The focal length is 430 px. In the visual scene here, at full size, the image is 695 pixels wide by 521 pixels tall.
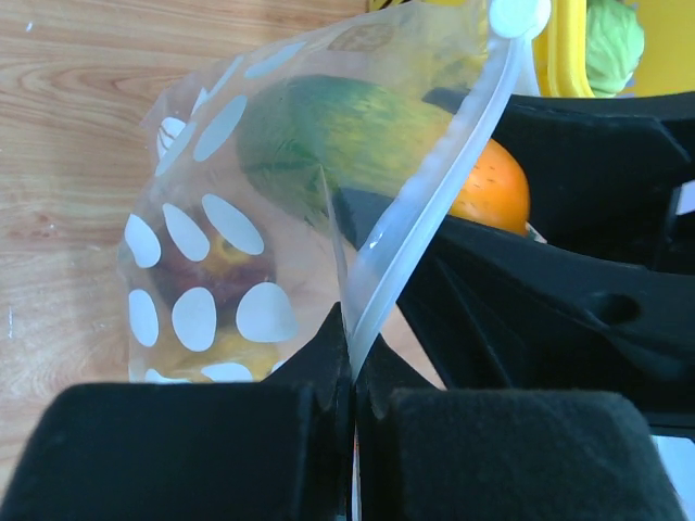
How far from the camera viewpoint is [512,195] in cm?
13.4

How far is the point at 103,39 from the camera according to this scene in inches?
11.93

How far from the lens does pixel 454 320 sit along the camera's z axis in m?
0.116

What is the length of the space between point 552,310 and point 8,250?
0.333 m

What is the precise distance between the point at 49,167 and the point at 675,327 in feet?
1.156

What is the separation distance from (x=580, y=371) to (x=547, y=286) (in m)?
0.026

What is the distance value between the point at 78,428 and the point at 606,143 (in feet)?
0.493

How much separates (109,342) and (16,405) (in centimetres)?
6.7

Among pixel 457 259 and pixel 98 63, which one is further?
pixel 98 63

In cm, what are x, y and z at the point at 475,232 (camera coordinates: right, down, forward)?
(3.0, -0.8, 10.5)

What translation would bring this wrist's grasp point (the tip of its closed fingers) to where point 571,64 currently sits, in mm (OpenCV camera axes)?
(96, -106, 35)

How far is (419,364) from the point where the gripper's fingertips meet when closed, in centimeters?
31.7

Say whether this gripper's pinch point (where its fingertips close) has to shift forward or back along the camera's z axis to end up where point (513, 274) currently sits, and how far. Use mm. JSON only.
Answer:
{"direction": "back", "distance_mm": 55}

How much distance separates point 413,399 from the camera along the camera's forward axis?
3.4cm

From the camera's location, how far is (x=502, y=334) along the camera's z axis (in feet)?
0.353

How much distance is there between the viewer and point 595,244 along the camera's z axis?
0.150 metres

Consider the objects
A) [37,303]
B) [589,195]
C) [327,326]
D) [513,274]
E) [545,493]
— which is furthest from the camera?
[37,303]

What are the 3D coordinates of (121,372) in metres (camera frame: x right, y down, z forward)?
(-0.174, 0.081, 0.313)

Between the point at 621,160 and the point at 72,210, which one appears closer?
the point at 621,160

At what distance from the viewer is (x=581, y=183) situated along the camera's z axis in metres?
0.147

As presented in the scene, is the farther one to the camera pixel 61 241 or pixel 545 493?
pixel 61 241

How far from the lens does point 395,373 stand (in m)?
0.088

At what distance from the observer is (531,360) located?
0.350ft

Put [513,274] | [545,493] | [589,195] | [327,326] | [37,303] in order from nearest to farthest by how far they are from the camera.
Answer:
1. [545,493]
2. [513,274]
3. [327,326]
4. [589,195]
5. [37,303]

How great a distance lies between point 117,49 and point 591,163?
1.075ft

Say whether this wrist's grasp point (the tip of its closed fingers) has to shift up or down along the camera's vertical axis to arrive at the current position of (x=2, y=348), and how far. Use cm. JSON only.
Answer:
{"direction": "down", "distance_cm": 3.8}

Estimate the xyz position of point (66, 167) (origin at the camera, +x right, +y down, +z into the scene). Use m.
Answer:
(-0.202, -0.068, 0.294)
